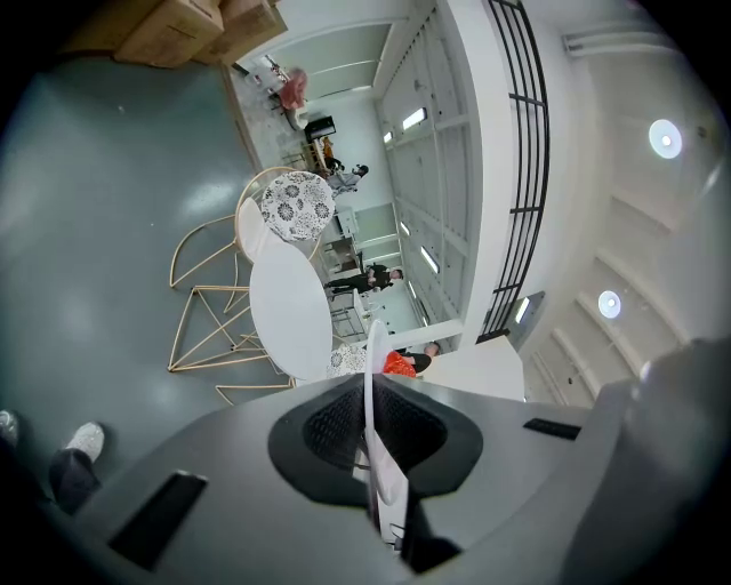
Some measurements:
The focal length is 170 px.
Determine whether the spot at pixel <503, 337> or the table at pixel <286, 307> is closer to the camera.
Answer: The table at pixel <286, 307> is in front.
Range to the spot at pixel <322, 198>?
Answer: It's about 0.86 metres away.
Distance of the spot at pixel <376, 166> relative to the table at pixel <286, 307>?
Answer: Best guess: 6.07 metres.
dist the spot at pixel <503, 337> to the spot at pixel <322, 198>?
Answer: Approximately 4.80 metres.
